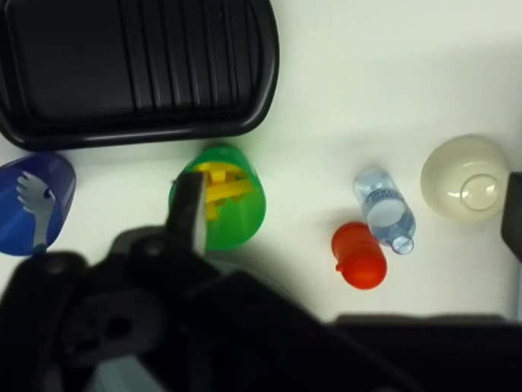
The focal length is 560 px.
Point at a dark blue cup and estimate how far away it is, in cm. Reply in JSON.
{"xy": [19, 199], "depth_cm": 49.5}
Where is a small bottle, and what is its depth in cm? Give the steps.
Position in the image: (389, 216)
Opposite edges: (367, 223), (403, 200)
Size in the image = sqrt((403 - 367)^2 + (223 - 200)^2) = 43 px
True size: about 3.4 cm
Depth = focal length * true size / size in the image = 560 * 3.4 / 43 = 44.3 cm
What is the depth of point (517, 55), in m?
0.48
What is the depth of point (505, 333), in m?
0.09
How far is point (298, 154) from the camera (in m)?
0.51
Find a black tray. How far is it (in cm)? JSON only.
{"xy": [126, 48], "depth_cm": 48.7}
